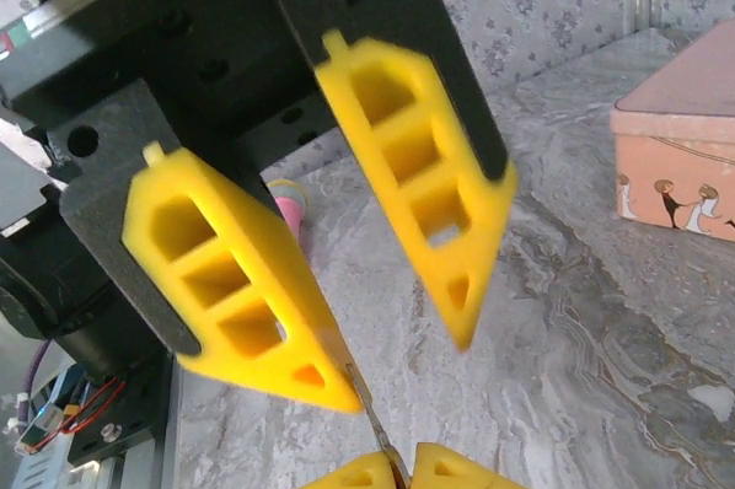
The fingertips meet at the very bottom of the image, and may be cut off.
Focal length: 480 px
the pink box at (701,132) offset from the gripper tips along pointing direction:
9.1 inches
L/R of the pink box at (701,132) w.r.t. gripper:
Right
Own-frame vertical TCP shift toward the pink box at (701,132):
Up
